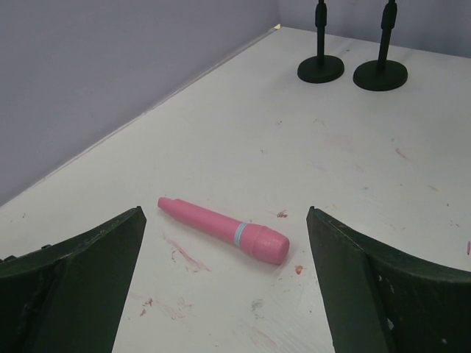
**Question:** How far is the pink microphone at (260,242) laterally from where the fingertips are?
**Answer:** Right by 3.7cm.

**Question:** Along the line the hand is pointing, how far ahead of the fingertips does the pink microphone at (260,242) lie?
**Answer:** 10.0cm.

